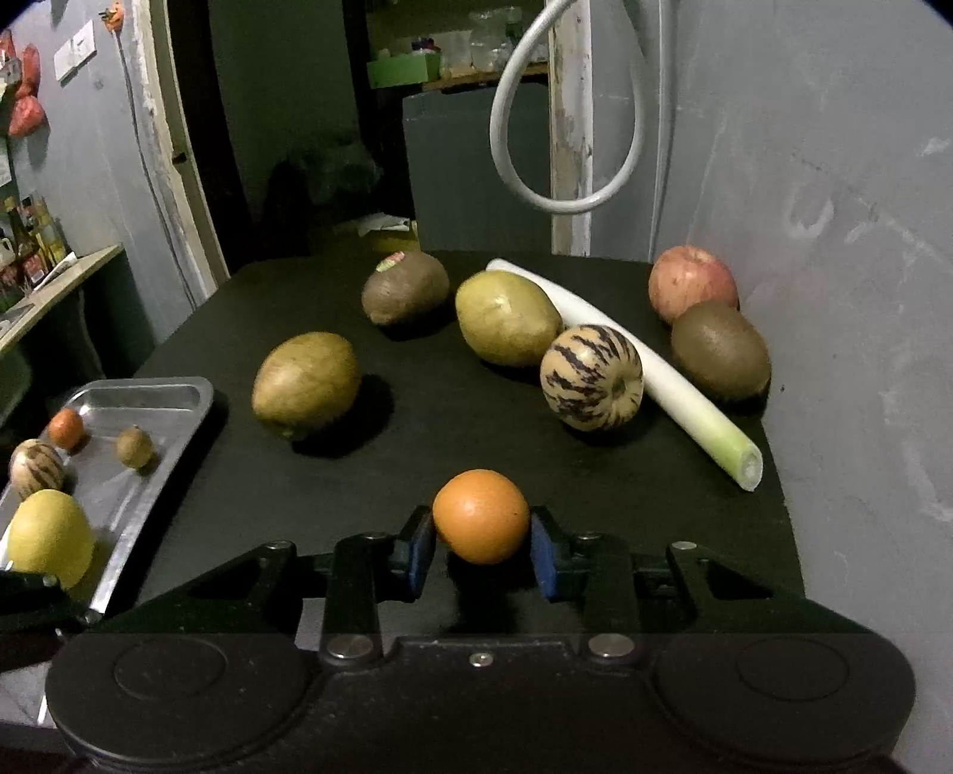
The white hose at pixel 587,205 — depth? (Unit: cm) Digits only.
50.0
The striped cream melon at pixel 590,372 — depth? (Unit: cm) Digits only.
19.1
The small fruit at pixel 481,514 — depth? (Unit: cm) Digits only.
13.2
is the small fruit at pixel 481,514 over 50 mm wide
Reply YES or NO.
NO
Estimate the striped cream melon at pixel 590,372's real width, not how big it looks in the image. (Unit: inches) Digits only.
1.9
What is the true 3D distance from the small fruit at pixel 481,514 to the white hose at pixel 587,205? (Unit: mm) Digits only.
484
